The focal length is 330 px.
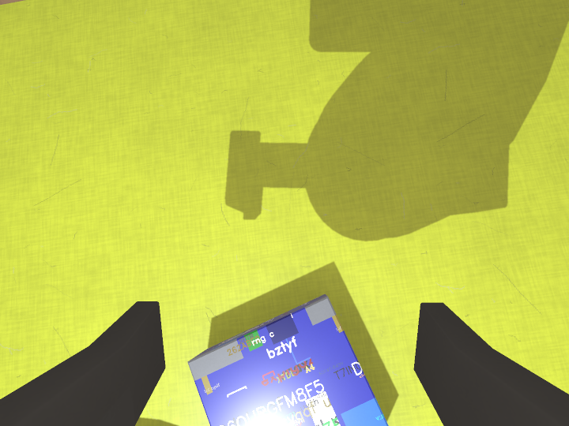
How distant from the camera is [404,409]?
197mm

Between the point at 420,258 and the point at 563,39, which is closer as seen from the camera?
the point at 420,258

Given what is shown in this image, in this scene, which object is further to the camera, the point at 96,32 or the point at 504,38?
the point at 96,32

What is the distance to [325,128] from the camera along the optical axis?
236 mm

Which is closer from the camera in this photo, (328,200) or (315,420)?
(315,420)

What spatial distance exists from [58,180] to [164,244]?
0.316 feet

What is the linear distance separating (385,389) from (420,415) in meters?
0.024

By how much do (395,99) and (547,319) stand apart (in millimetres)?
169

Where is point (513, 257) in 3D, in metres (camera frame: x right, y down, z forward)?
(0.144, 0.028, 0.209)

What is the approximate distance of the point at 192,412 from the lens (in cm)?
20.5

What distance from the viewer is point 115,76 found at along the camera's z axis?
25.8 cm

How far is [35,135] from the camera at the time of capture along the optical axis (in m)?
0.252

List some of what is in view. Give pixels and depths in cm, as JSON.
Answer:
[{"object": "box", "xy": [287, 374], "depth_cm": 17.2}]

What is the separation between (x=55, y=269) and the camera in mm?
230

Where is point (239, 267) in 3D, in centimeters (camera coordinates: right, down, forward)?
(-3.0, 3.6, 22.1)

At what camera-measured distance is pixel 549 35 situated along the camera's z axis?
23.8 centimetres

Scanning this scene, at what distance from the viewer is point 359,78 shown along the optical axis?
24.2cm

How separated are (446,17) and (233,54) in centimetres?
16.0
